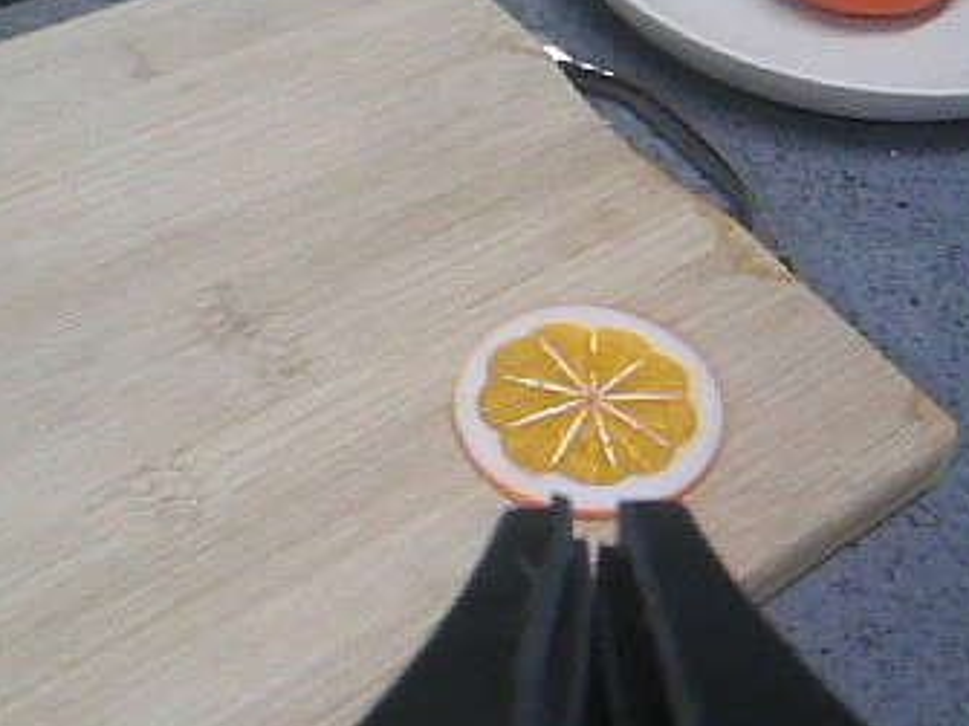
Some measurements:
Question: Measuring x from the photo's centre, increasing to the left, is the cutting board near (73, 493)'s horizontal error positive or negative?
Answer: positive

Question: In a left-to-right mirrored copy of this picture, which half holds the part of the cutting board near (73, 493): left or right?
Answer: right

